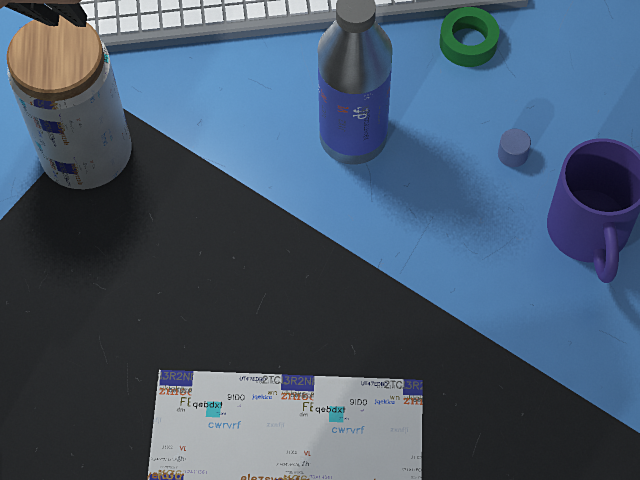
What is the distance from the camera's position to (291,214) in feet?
3.776

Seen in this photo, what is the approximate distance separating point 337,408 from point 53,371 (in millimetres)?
229

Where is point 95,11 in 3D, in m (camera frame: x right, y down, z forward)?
(-0.202, -0.206, 1.231)

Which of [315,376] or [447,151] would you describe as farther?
[447,151]

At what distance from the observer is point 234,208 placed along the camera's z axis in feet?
3.787

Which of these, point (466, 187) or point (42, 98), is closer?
point (42, 98)

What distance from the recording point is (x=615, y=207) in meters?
1.146

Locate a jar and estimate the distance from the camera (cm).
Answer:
[69, 102], 104.4 cm

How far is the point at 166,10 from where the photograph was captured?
1.228m

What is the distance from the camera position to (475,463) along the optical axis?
3.449 ft

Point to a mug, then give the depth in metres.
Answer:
(600, 188), 1.147 metres

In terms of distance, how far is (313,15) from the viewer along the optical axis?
1.226 m

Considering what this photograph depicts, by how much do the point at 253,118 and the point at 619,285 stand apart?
1.129 feet

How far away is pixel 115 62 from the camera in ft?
4.012

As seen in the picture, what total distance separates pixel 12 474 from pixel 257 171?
1.063 ft

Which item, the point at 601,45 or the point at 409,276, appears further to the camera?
the point at 601,45

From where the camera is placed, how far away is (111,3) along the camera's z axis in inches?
48.47

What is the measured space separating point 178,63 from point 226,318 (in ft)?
0.833

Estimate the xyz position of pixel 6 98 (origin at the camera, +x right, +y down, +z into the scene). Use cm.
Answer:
(-27.7, -12.5, 120.7)
